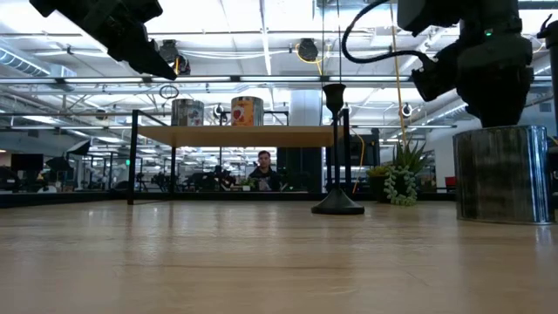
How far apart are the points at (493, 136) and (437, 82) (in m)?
0.089
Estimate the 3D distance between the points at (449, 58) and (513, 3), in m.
0.082
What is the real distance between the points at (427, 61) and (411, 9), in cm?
6.4
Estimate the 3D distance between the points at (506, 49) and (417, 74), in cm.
10.7
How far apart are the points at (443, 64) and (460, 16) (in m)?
0.055
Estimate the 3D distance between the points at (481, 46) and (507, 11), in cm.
9.8
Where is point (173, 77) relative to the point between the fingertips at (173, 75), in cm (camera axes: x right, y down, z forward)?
-0.4, 0.0, 1.1
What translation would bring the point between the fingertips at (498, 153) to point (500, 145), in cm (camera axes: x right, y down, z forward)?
-0.7, -1.0, -1.2
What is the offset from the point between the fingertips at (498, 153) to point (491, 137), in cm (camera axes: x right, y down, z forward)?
-1.5, -1.9, -0.9
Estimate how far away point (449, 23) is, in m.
0.338
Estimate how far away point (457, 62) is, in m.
0.282
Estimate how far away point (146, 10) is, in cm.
44.2
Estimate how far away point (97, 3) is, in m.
0.346
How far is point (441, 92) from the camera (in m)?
0.391
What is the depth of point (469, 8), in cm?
34.0
